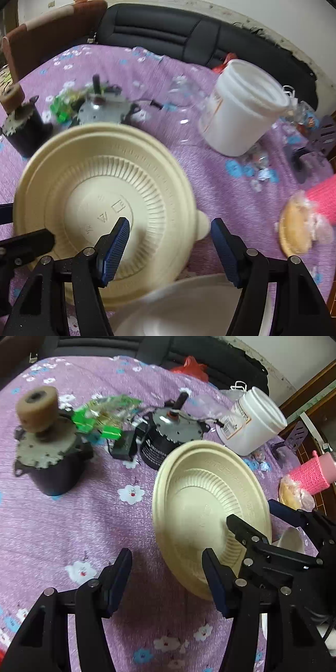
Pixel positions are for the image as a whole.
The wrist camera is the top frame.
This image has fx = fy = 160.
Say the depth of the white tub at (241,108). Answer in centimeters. roughly 14 centimeters
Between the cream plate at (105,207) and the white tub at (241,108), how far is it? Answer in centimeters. roughly 16 centimeters
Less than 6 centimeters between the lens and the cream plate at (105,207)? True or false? false
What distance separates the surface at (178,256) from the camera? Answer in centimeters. roughly 10 centimeters
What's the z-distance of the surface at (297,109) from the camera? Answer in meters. roughly 0.61 meters
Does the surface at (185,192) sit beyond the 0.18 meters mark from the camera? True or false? false
